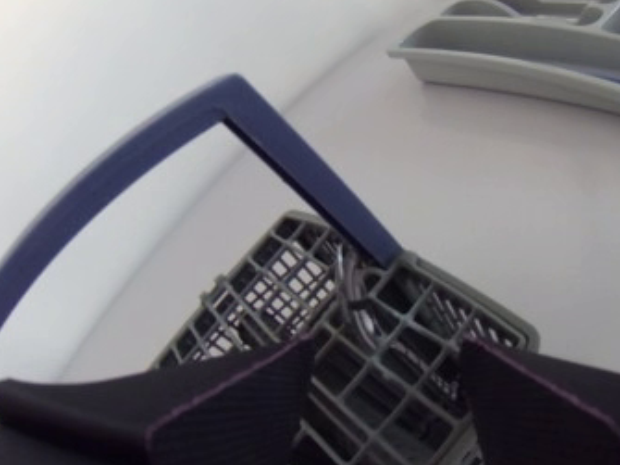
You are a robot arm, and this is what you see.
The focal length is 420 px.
Does the tray near (570, 32) or the blue handle near (91, 201) sit farther from the camera?
Answer: The tray, it's more distant.
Does pixel (430, 156) or the grey grid basket near (350, 404) sit farther from the camera?
Answer: Pixel (430, 156), it's more distant.
Does pixel (124, 201) or pixel (413, 289) sit farther from the camera?
Answer: Pixel (124, 201), it's more distant.
Does pixel (493, 208) or pixel (334, 425) sit farther from the camera?
Answer: Pixel (493, 208), it's more distant.
